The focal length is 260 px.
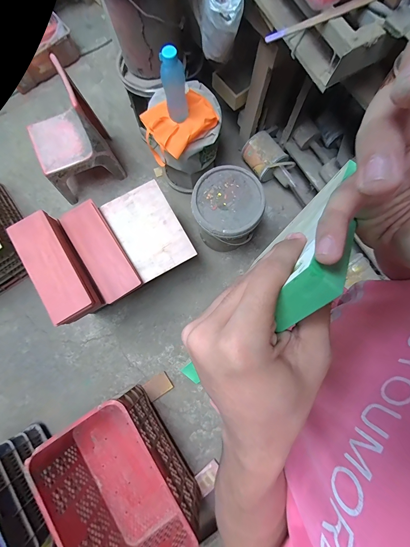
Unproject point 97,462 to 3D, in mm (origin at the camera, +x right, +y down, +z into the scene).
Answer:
(-517, 909, 1236)

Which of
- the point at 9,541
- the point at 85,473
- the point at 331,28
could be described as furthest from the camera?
the point at 85,473

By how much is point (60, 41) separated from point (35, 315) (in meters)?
1.654

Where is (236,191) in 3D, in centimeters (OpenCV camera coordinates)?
(13.9, -35.7, 111.3)

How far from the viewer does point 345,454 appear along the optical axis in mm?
177

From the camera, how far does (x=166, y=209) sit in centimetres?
115.2

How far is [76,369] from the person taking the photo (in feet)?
4.388

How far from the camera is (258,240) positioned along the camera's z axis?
1456 mm

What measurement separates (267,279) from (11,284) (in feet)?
5.474

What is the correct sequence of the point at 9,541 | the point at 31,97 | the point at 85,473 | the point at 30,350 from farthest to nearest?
1. the point at 31,97
2. the point at 30,350
3. the point at 85,473
4. the point at 9,541

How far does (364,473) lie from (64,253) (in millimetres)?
1027

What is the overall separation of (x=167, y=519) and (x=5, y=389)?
1020mm

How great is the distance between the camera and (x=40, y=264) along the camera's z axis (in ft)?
3.098

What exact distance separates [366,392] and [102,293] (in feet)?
3.250

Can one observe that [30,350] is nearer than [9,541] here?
No

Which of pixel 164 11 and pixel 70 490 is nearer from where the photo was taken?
pixel 164 11

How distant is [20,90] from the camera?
1632mm

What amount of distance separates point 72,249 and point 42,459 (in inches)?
33.77

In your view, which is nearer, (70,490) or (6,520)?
(6,520)

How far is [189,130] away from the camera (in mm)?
1107

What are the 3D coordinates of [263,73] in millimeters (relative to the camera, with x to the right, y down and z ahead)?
(240, -815, 1047)

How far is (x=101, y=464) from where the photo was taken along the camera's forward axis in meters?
1.224

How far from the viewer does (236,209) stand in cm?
109.9
